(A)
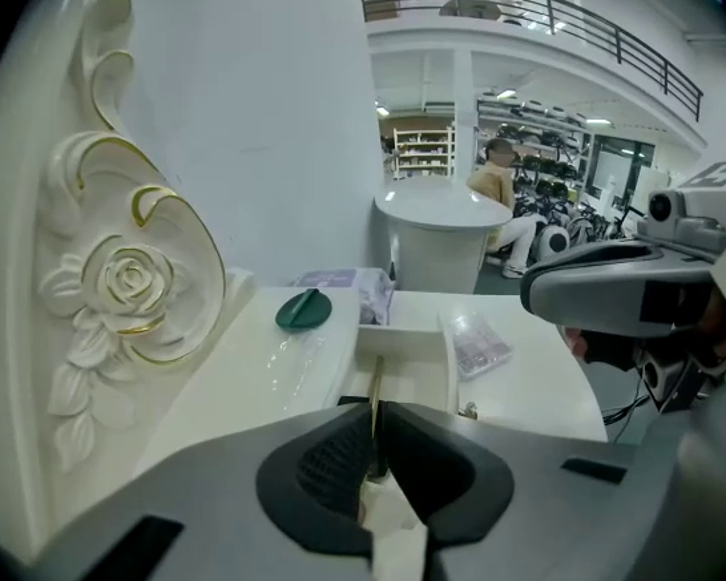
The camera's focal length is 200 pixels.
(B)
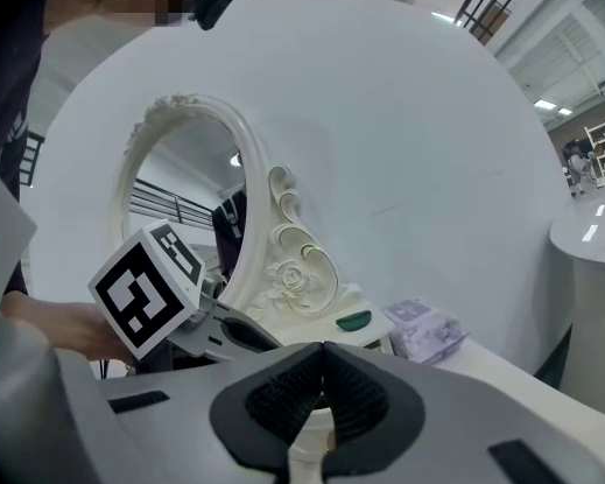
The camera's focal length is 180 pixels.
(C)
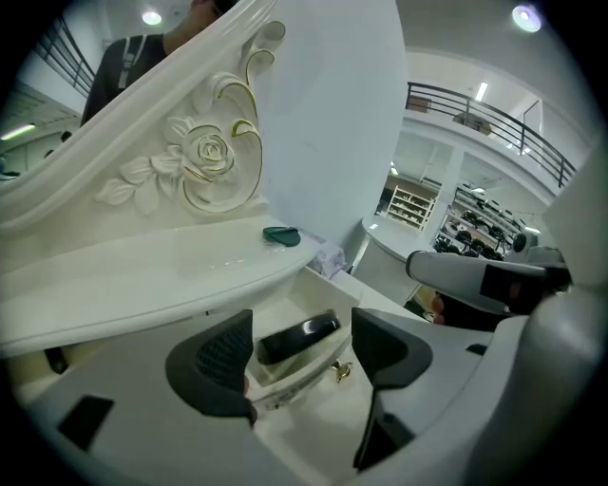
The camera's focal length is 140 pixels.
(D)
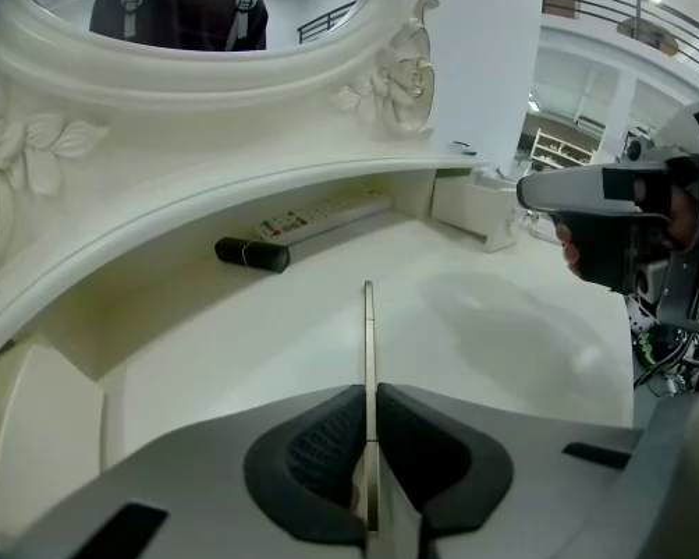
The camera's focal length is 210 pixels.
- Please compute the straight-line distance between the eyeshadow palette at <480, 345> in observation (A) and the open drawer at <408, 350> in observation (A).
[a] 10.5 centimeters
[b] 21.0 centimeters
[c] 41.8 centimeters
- [a]
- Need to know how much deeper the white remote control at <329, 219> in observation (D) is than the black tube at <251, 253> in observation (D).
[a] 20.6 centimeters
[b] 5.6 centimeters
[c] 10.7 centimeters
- [b]
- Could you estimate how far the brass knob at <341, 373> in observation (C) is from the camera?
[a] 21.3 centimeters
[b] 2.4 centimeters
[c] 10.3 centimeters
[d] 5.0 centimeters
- [c]
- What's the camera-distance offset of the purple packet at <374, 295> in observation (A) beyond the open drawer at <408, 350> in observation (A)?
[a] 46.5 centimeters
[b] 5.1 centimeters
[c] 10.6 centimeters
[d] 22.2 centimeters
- [b]
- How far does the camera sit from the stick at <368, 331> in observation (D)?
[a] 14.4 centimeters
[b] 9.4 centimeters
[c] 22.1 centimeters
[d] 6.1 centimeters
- [a]
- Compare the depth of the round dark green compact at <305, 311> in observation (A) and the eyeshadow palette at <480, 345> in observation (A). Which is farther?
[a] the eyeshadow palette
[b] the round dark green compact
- [a]
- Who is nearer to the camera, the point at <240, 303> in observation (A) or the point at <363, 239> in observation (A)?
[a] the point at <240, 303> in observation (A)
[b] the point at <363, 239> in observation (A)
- [a]
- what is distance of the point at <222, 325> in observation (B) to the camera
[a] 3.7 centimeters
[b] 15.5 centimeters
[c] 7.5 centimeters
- [b]
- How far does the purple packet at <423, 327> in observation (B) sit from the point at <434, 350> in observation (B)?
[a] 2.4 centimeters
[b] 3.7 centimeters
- [b]
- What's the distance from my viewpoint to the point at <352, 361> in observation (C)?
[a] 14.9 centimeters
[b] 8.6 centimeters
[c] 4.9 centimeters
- [a]
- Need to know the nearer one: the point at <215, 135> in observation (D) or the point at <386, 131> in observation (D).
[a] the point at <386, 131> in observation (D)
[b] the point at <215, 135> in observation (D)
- [b]
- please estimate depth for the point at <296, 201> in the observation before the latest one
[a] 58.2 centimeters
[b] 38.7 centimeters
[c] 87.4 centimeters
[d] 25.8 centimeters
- [b]
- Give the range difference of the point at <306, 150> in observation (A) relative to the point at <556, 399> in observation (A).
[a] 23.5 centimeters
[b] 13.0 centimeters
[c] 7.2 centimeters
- [a]
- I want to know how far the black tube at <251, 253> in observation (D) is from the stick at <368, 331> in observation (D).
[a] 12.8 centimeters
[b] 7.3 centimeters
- [a]
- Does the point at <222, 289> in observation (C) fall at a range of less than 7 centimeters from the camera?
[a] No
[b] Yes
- [a]
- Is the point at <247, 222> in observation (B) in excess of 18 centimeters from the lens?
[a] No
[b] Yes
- [b]
